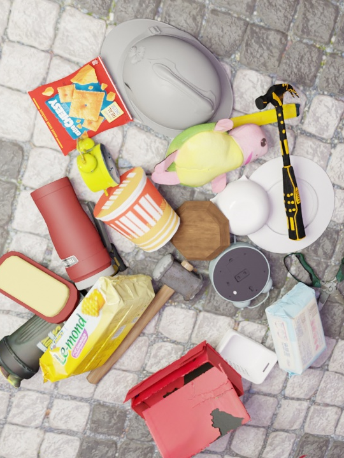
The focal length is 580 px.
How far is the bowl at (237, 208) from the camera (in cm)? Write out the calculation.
Edges: (230, 182), (259, 229)
Actual span across the view ≈ 11.0 cm
Span in the image = √((259 − 230)² + (229 − 182)²) = 55 px
Depth = focal length × actual span / span in the image = 580 × 11.0 / 55 = 116.0 cm
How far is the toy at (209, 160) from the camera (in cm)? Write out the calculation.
Edges: (151, 179), (265, 135)
Actual span across the view ≈ 22.8 cm
Span in the image = √((265 − 151)² + (179 − 135)²) = 122 px
Depth = focal length × actual span / span in the image = 580 × 22.8 / 122 = 108.4 cm
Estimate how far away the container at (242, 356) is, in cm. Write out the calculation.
Edges: (220, 341), (270, 372)
Actual span across the view ≈ 12.7 cm
Span in the image = √((270 − 220)² + (372 − 341)²) = 59 px
Depth = focal length × actual span / span in the image = 580 × 12.7 / 59 = 124.8 cm
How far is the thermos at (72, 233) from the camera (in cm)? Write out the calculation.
Edges: (46, 184), (94, 283)
Actual span across the view ≈ 20.6 cm
Span in the image = √((94 − 46)² + (283 − 184)²) = 110 px
Depth = focal length × actual span / span in the image = 580 × 20.6 / 110 = 108.6 cm
